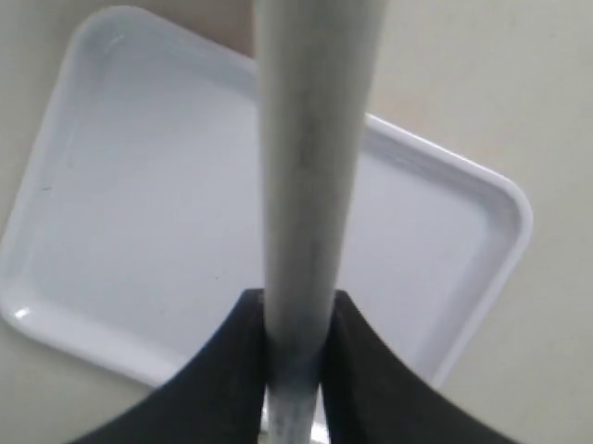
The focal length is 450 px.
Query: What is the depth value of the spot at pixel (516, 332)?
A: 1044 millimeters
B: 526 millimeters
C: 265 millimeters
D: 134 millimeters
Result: C
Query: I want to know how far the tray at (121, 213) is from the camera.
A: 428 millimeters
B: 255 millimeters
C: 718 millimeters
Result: B
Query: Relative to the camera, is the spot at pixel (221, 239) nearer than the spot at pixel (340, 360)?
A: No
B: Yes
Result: A
